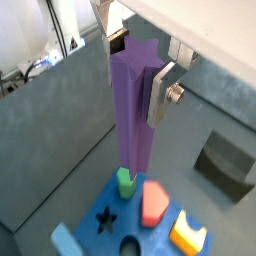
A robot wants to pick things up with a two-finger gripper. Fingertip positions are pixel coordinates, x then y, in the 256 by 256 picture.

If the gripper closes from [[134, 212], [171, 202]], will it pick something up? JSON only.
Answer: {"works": true}

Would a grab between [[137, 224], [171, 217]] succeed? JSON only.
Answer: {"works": false, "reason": "blocked"}

